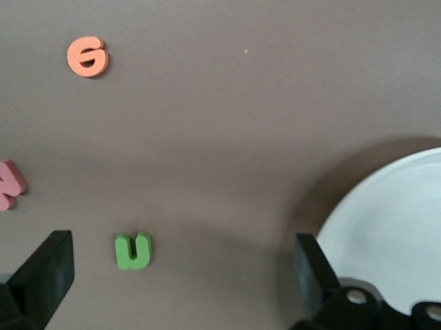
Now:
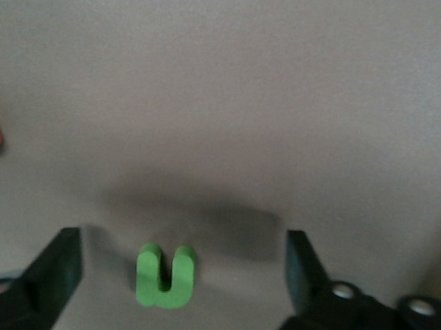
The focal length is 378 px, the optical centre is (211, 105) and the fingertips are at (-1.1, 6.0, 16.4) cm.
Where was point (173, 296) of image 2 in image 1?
[139, 261]
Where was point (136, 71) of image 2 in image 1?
[99, 135]
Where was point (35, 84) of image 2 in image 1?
[41, 150]
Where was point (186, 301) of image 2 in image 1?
[147, 263]
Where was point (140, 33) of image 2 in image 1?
[97, 114]
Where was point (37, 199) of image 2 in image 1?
[52, 217]
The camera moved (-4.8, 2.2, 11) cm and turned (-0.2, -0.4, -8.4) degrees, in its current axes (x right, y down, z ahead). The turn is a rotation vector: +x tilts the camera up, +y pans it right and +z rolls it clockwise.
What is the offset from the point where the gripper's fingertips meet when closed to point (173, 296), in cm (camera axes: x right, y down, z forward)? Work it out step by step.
Same point in image 1: (139, 261)
Lens distortion: small
Without the rotation = (139, 261) rotated by (0.2, 0.4, 8.4) degrees = (120, 247)
Disparity in x = 120 − 173 = -53 px
Pixels from centre = 120 − 211 = -91 px
Depth = (focal length × move right − pixels from centre × move ahead) / disparity = (378 × (-4.8) − (-91) × 11) / (-53) = (-1814.4 − (-1001)) / (-53) = -813.4 / (-53) = 15.3 cm
Right of the camera = (x − centre x) × depth / focal length = (173 − 211) × 15.3 / 378 = -1.5 cm
Down from the camera = (y − centre y) × depth / focal length = (296 − 105) × 15.3 / 378 = 7.7 cm
Offset = (right, down, depth) − fingertips = (-1.5, 7.7, 15.3) − (-1.1, 6.0, 16.4) = (-0.4, 1.7, -1.1) cm
Would closing now pinch that exact spot? maybe
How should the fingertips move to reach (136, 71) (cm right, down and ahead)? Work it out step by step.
Same point in image 1: (99, 135)
Lens distortion: small
Without the rotation = (99, 135) rotated by (0.2, 0.4, 8.4) degrees = (99, 117)
Disparity in y = 117 − 71 = 46 px
Pixels from centre = 117 − 105 = 12 px
Depth = (focal length × move down − pixels from centre × move ahead) / disparity = (378 × 2.2 − 12 × 11) / 46 = (831.6 − 132) / 46 = 699.6 / 46 = 15.2 cm
Right of the camera = (x − centre x) × depth / focal length = (136 − 211) × 15.2 / 378 = -3.0 cm
Down from the camera = (y − centre y) × depth / focal length = (71 − 105) × 15.2 / 378 = -1.4 cm
Offset = (right, down, depth) − fingertips = (-3.0, -1.4, 15.2) − (-1.1, 6.0, 16.4) = (-1.9, -7.4, -1.2) cm
Would closing now pinch that exact spot? no
